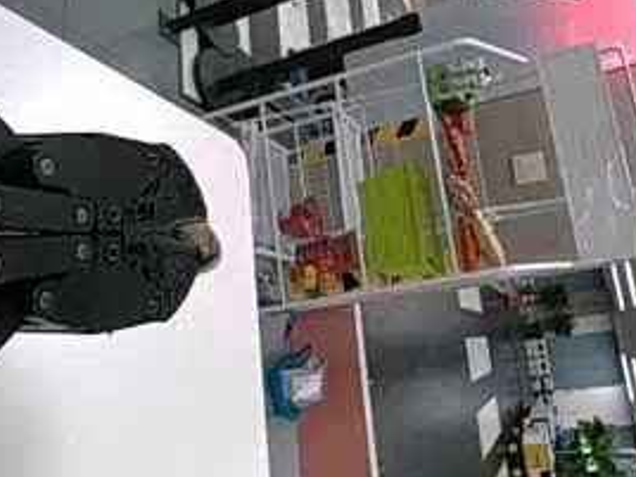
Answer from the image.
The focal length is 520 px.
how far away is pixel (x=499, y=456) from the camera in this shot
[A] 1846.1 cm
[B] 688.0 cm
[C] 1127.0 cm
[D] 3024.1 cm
B
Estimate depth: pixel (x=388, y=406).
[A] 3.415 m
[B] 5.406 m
A
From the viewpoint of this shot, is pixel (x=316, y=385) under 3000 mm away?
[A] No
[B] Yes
B
